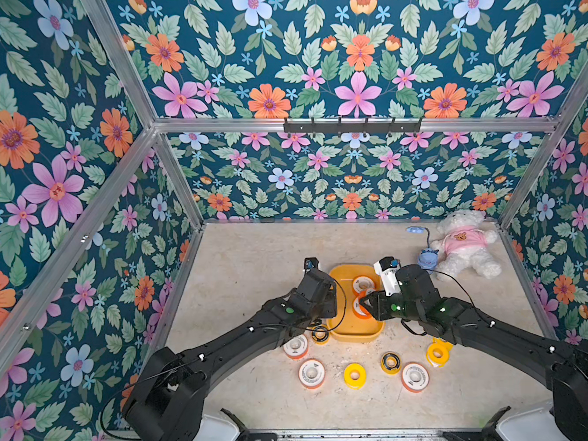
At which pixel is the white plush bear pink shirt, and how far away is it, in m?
(463, 242), 1.052 m
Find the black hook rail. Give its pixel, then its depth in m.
(312, 127), 0.937 m
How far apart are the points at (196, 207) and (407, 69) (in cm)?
85.9
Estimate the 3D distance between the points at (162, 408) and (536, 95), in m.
1.135
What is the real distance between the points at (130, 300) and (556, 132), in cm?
131.8
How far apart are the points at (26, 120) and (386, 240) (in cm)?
97.7
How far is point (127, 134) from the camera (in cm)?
87.3
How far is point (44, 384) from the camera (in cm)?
63.0
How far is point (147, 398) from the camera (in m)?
0.453
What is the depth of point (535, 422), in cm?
54.6
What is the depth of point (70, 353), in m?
0.693
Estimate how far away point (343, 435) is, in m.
0.783
